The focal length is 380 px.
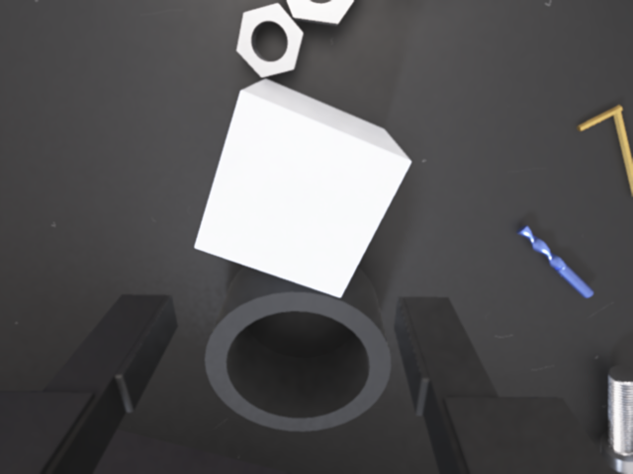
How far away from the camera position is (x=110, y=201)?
0.694ft

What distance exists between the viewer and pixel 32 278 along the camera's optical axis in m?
0.234

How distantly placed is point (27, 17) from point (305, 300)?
7.16 inches

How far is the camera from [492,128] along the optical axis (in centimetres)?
19.2

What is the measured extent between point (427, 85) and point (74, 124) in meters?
0.178

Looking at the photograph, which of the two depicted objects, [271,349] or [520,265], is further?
[271,349]

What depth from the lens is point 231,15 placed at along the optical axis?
0.562 ft

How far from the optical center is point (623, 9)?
0.169 meters

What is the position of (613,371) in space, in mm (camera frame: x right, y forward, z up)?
(197, 251, -90)

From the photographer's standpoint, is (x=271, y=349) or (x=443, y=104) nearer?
(x=443, y=104)

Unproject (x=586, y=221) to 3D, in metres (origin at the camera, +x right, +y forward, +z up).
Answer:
(0.153, 0.214, 0.009)

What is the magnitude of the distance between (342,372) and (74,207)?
18.4 centimetres

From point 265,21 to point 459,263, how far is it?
0.166 meters

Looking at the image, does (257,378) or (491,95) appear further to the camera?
(257,378)

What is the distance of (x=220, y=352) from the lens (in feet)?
0.643

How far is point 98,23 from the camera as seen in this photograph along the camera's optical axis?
0.173 m

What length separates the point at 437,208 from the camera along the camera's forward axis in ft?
0.694
